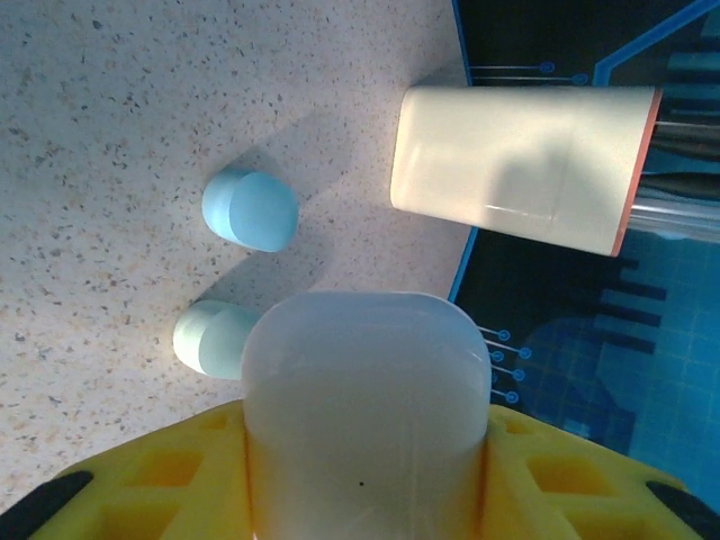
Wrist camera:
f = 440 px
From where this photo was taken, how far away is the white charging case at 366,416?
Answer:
Somewhere near 71 millimetres.
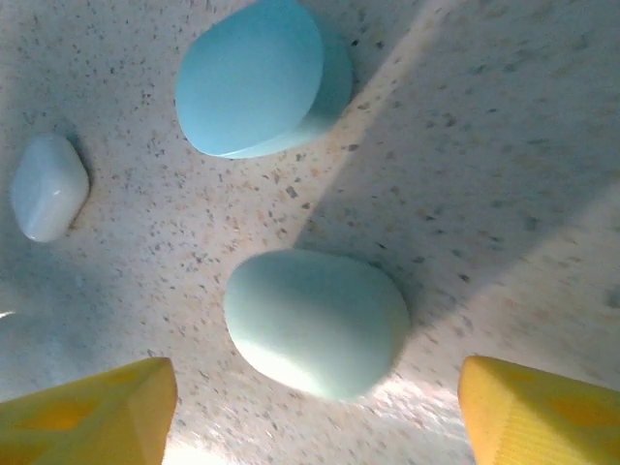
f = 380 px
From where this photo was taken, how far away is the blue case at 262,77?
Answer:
Somewhere near 107 millimetres.
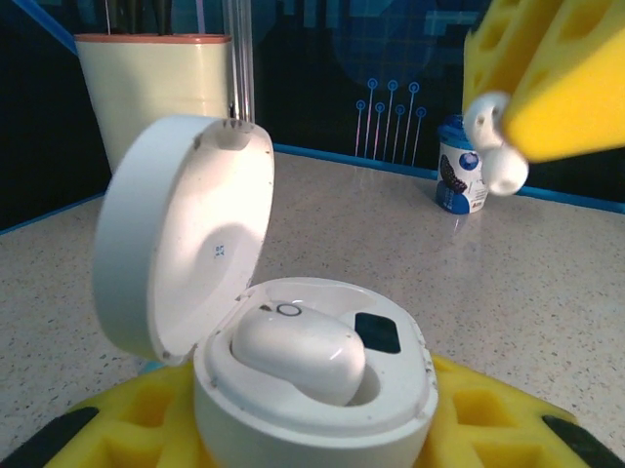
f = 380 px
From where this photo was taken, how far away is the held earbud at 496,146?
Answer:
Somewhere near 101 millimetres.
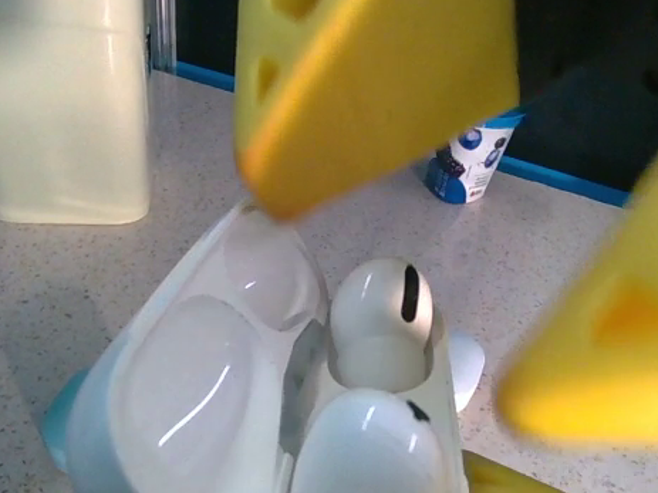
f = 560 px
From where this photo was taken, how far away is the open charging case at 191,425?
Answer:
Somewhere near 53 millimetres.
